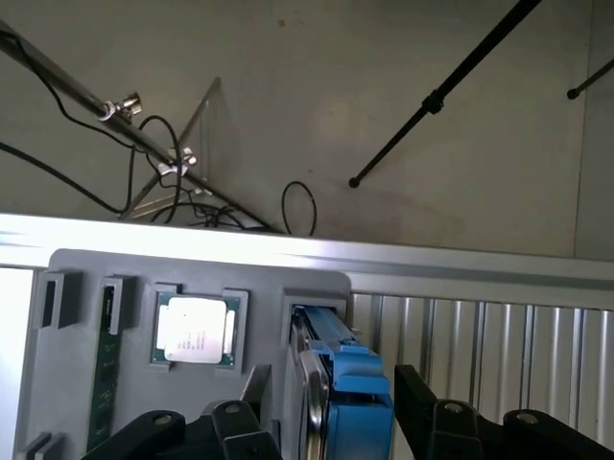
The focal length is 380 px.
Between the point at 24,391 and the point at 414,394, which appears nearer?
the point at 414,394

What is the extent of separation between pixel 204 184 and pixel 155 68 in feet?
1.680

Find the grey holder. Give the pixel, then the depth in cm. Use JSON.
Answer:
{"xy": [85, 288], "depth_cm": 25.5}

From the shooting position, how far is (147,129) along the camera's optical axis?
3.513ft

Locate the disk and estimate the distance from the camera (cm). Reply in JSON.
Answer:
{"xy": [351, 394], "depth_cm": 12.0}

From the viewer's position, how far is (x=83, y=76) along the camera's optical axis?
107.4cm

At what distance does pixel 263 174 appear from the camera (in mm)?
1097

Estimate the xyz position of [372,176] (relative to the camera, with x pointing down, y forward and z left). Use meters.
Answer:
(-0.172, 1.127, -0.198)

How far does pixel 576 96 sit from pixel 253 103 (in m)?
1.019

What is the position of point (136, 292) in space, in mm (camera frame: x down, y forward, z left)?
(40, 256, 116)

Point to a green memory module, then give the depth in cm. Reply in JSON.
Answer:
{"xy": [106, 369], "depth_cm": 23.8}

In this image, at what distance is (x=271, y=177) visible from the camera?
1099 millimetres

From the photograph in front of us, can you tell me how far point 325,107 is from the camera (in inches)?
44.34

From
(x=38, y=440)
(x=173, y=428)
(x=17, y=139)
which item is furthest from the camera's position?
(x=17, y=139)

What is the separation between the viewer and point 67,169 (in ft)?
3.447

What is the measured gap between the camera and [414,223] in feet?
3.712

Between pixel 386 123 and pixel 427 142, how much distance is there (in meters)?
0.140

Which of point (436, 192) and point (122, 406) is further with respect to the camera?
point (436, 192)

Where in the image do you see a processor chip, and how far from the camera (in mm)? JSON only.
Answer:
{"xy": [197, 331], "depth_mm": 248}

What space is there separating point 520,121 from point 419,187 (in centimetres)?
40.0

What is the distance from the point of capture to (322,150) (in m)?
1.118
